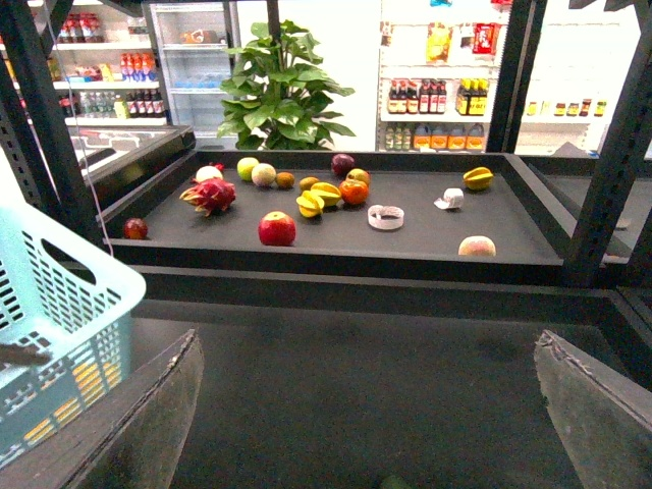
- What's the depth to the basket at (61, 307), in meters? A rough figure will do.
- 0.57 m
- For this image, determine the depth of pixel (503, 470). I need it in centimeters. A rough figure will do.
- 52 cm
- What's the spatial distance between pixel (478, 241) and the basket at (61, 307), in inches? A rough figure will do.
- 31 in
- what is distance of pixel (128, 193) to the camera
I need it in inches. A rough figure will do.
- 47 in
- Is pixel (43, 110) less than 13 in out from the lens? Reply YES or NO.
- NO
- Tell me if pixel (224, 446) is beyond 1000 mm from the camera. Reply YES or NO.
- NO
